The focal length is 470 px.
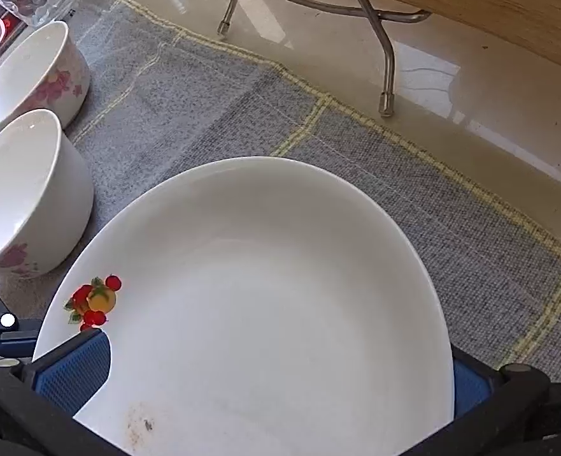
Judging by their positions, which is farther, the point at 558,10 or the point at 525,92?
the point at 525,92

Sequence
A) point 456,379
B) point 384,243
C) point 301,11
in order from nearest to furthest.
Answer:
1. point 456,379
2. point 384,243
3. point 301,11

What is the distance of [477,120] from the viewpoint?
0.198 metres

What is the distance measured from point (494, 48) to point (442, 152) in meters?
0.070

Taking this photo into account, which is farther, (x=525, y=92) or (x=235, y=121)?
(x=235, y=121)

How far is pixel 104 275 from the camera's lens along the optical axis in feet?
0.608

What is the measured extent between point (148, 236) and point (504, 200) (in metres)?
0.143

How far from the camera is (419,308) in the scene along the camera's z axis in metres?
0.116

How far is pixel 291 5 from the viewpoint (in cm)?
28.9

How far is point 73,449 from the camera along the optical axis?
2.36 inches

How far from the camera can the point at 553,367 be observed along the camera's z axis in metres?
0.142

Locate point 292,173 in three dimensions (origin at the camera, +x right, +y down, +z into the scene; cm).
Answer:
(0.4, -1.8, 15.4)

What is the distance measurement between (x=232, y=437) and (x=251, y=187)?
8.7 centimetres

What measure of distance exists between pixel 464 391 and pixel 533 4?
12.2cm

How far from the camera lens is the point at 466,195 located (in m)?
0.184

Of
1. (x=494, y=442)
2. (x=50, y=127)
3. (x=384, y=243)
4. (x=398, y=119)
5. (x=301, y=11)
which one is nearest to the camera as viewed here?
(x=494, y=442)

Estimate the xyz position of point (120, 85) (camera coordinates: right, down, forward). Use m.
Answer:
(-0.120, -0.107, 0.331)

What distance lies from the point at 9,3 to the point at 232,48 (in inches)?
12.46

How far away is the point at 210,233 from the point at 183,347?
4.5 centimetres

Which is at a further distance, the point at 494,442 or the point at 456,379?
the point at 456,379

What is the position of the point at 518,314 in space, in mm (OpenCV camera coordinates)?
(87, 32, 156)

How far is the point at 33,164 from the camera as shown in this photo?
0.252 meters

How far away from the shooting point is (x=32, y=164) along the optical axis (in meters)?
0.253
